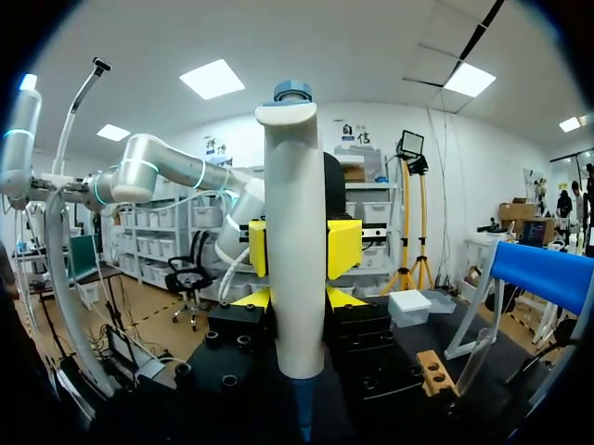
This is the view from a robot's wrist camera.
Input: Is the pipette at x=295, y=251 nearer to the point the photo was taken from than pixel x=159, y=332? Yes or no?
Output: Yes.
Input: From the camera, how far is pixel x=175, y=138? Round it.
Output: It's about 278 centimeters away.
Input: Distance of pixel x=404, y=220 from the lens? Round it.
Output: Estimated at 164 centimeters.
Input: Estimate how far from the lens pixel x=424, y=285 is. Round it.
Output: 204 centimeters.
Input: I want to know how far pixel x=194, y=242 is from the camera. Round it.
Output: It's about 188 centimeters away.
Input: Say the depth of pixel x=356, y=172. Round it.
Output: Its depth is about 202 centimeters.
Input: Looking at this photo, what's the depth of pixel x=136, y=246? Round it.
Output: 232 centimeters, roughly.
